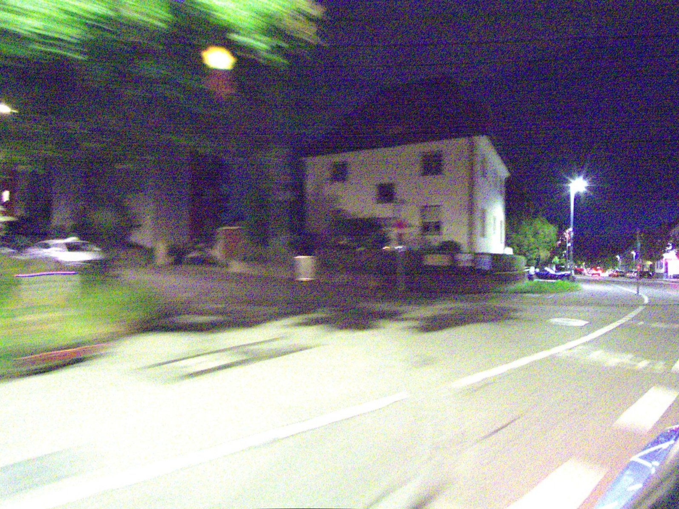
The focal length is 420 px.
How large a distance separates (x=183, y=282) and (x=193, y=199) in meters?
21.8

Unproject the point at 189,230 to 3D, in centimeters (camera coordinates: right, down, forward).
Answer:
(-1300, -196, 3564)

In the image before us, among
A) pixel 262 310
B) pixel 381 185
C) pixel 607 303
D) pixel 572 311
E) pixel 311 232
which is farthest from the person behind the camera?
pixel 381 185

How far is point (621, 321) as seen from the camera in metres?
10.6

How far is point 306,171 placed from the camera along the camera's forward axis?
81.8 feet

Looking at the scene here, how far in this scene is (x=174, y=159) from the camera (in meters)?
34.4

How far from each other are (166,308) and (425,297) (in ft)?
30.4

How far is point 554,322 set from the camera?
10.0 metres

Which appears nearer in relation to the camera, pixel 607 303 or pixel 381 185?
pixel 607 303

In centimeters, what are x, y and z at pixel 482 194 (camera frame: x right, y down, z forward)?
(705, -289, 2148)

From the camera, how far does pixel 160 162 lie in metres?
33.2

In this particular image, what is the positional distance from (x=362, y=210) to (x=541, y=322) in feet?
36.4

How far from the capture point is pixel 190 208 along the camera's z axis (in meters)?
35.7

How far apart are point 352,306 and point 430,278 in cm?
702

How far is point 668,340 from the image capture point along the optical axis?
8294mm

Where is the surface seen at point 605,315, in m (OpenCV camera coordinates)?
(6.94, 1.53, 11.65)

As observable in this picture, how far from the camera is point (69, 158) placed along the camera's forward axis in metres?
8.69

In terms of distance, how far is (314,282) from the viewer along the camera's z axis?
19.1m

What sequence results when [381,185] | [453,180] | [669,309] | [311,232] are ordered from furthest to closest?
[381,185] → [311,232] → [453,180] → [669,309]

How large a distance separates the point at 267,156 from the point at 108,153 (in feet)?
11.0

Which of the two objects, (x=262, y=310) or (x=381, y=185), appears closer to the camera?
(x=262, y=310)

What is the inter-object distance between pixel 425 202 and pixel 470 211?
2.20m
